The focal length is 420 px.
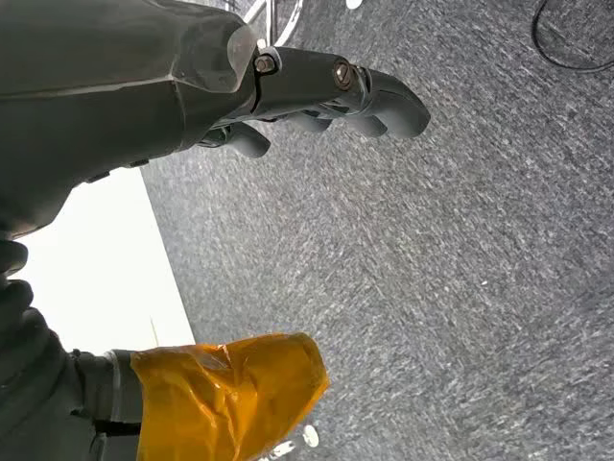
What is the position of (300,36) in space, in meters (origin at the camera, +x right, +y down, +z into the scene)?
(-0.013, -0.434, 0.925)

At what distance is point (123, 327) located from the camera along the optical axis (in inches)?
46.61

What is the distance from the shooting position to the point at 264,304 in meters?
1.050

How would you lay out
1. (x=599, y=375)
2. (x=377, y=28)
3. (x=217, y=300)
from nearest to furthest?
(x=599, y=375)
(x=377, y=28)
(x=217, y=300)

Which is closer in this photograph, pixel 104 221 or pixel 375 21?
pixel 375 21

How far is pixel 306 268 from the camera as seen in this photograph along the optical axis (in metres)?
0.916

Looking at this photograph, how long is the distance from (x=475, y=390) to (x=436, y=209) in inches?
11.01

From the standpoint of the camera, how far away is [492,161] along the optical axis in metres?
0.586

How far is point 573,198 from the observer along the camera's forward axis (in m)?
0.504

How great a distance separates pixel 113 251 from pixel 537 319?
1.194 metres

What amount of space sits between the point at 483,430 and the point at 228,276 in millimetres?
783

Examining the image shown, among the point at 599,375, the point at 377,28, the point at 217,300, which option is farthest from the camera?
the point at 217,300

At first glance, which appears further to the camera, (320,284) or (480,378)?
(320,284)

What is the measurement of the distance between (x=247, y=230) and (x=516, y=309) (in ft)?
2.352

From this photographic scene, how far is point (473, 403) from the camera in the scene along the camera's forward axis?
0.609 meters

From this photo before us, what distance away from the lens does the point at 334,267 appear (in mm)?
845

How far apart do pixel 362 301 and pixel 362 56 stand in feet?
1.521

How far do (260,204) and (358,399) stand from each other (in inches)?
20.51

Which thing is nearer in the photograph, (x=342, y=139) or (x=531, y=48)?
(x=531, y=48)

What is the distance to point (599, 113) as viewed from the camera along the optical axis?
0.482 meters

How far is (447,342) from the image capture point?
25.31 inches

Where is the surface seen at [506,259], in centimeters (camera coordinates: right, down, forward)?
(27.8, 4.1, 57.0)

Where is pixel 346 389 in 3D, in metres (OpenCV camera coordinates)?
(0.080, 0.317, 0.819)
